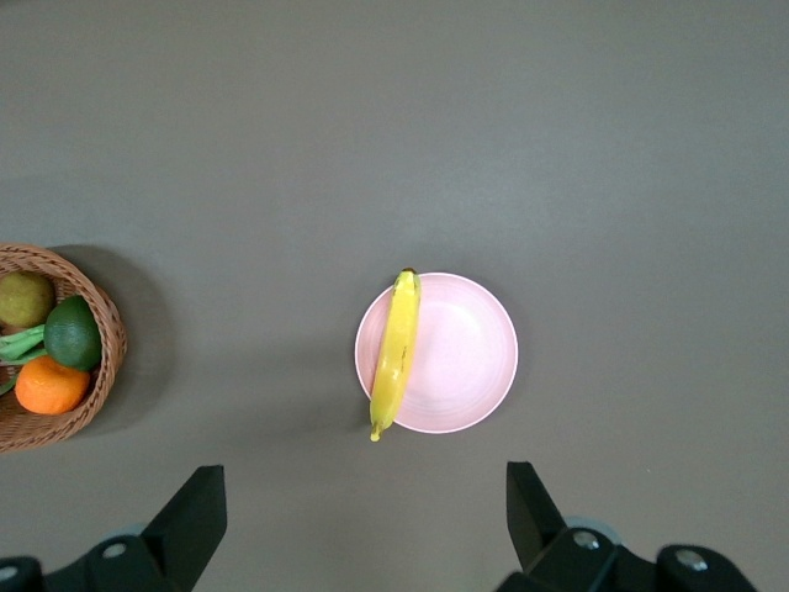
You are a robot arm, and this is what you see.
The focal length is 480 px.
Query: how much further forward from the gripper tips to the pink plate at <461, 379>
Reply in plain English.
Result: The remaining forward travel before the fingers are even with the pink plate at <461, 379> is 42.3 cm.
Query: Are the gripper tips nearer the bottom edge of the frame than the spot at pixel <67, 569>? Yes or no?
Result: No.
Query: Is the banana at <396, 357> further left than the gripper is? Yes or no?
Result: no
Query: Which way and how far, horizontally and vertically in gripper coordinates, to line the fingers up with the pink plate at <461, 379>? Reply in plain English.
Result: The alignment correction needed for the pink plate at <461, 379> in the gripper's own frame is 9.5 cm right and 9.1 cm down.
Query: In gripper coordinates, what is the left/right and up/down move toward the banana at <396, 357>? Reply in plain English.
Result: The sideways and vertical offset from the gripper's axis to the banana at <396, 357> is 1.3 cm right and 5.4 cm down.
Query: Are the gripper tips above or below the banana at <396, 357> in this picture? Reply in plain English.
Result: The gripper tips appear below the banana at <396, 357> in the picture.
